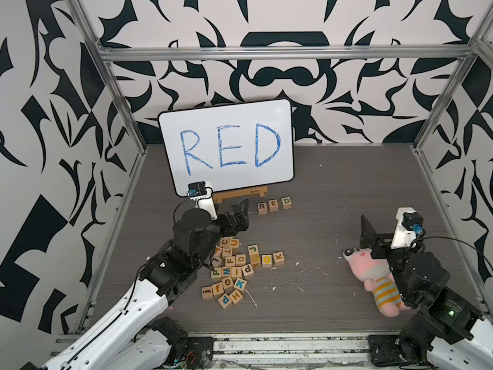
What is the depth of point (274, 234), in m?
0.977
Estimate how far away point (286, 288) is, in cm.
86.8
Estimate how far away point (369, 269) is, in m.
0.819
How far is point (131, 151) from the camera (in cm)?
124.6
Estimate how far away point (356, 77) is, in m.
1.040
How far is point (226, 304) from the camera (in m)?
0.809
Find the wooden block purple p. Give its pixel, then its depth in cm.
(248, 271), 86.6 cm
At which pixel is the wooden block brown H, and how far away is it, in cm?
(235, 296), 81.9 cm
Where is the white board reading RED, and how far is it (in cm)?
(220, 148), 95.3 cm
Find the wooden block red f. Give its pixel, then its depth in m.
(217, 289), 0.831 m
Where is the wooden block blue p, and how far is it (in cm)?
(224, 299), 81.8 cm
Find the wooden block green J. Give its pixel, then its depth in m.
(253, 250), 0.906 m
